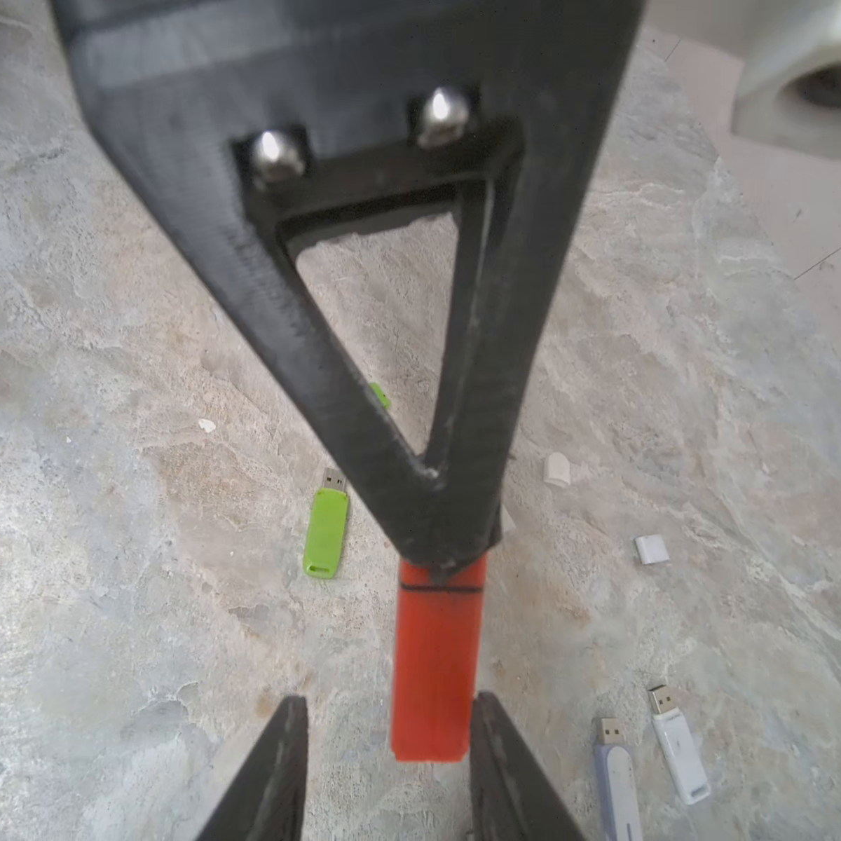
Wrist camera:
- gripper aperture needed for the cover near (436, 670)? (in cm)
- ~1.7cm
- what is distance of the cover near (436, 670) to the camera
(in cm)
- ~9.6cm
